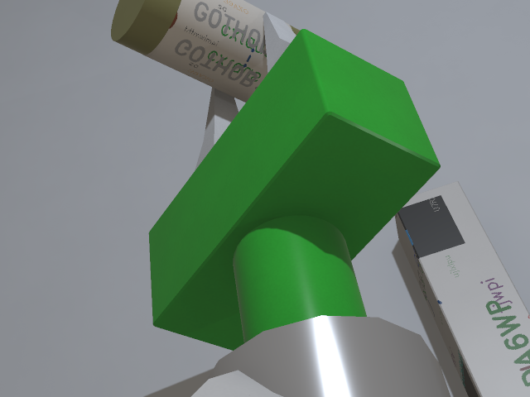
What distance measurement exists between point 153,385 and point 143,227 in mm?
134

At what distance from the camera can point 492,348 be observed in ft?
1.536

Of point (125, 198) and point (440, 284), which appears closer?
point (440, 284)

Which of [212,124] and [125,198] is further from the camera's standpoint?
[125,198]

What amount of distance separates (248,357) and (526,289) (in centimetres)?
33.2

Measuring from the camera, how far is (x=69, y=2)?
85.0cm

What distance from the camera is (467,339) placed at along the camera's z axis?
475 mm

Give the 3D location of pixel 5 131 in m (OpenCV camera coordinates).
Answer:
(-0.223, -0.057, 0.743)

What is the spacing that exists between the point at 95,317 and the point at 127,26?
26.9cm

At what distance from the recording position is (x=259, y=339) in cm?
24.6

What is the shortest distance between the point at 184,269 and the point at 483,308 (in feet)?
0.725

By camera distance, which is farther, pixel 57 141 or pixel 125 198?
pixel 57 141

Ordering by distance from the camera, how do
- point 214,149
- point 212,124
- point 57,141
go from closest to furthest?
point 214,149
point 212,124
point 57,141

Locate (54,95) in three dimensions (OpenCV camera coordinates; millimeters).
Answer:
(-185, -91, 761)

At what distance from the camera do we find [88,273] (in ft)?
2.030

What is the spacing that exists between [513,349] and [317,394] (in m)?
0.268

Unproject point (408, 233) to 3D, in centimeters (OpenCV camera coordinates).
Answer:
(8.8, 2.2, 53.0)

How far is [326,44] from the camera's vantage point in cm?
31.8

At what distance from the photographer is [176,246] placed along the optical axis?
34.3cm

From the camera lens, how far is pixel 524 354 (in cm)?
46.2

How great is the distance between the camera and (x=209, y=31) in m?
0.385

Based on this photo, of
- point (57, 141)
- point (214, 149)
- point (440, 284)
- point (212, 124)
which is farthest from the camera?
point (57, 141)

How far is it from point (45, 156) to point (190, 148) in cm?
12.6
